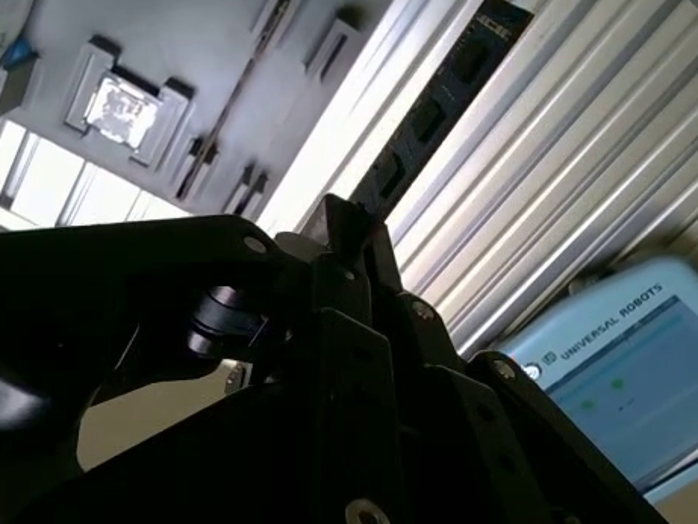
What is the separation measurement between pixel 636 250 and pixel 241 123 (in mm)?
282

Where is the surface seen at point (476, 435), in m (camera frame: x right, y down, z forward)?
(0.018, 0.024, 0.085)

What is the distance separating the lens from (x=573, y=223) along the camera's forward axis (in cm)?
41.2

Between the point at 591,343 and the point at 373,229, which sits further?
the point at 591,343

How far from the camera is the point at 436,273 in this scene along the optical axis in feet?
1.408

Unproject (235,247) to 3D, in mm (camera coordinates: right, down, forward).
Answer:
(-20, -3, 106)

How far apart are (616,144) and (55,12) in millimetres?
346

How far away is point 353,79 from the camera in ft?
1.171

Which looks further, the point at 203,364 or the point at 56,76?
the point at 56,76

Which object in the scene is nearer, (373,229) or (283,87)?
(373,229)

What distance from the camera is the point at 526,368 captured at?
0.425 meters

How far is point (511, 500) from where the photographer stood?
0.244 ft

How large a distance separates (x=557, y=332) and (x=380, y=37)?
22.5 cm

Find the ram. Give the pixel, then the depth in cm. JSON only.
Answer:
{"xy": [439, 102], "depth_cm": 14.6}

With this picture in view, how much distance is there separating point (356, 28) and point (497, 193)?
14.1 centimetres

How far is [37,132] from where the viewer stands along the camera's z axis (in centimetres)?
36.2

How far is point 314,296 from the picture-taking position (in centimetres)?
10.7

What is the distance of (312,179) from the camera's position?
0.389 m
